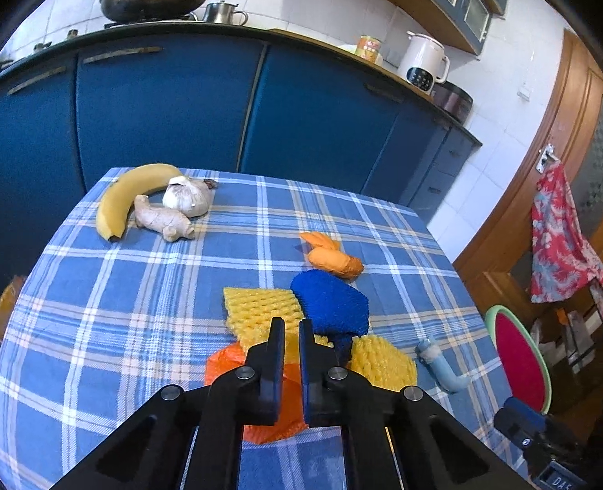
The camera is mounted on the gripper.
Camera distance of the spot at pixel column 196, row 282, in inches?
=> about 7.5 in
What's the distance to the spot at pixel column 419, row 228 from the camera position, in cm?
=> about 39.3 cm
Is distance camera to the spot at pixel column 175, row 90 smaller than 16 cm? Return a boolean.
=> false
